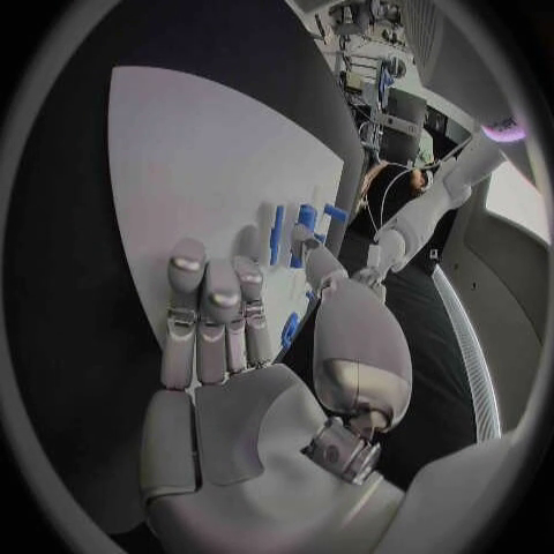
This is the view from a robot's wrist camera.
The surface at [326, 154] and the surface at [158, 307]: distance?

0.263 metres

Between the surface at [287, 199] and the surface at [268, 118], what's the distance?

0.076 metres

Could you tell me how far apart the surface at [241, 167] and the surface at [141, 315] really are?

0.106 metres

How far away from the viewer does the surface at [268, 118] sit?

0.102 metres

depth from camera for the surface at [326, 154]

0.210 metres

